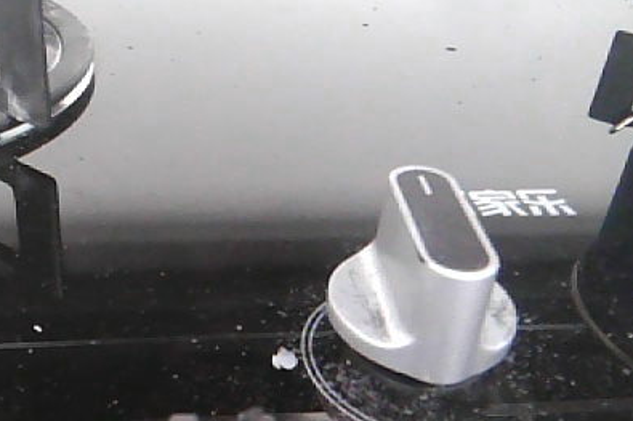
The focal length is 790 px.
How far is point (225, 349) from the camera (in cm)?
19.5
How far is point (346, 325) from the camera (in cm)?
17.9
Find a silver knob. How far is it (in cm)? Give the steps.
Location: (419, 303)
Edge pixels: (389, 366), (475, 217)
Size in the image = sqrt((475 - 389)^2 + (366 - 217)^2) = 172 px
Actual size: about 3.7 cm
Depth = focal length * actual size / size in the image = 790 * 3.7 / 172 = 17.0 cm
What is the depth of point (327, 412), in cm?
17.8
